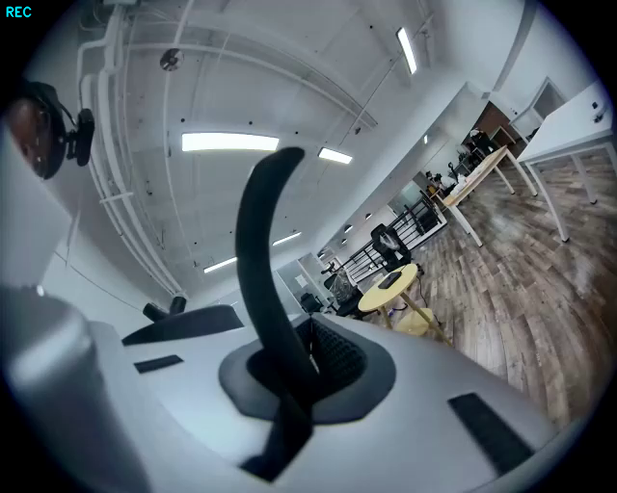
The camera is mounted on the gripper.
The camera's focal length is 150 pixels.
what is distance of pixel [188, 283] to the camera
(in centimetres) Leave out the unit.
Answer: 380
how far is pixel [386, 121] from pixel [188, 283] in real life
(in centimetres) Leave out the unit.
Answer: 774
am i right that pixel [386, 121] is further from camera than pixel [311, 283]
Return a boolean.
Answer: false
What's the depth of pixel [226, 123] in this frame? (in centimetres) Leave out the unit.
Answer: 174
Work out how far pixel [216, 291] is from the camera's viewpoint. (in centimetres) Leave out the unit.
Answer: 416
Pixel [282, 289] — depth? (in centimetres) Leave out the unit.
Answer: 499
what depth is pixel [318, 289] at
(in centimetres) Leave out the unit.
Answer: 553
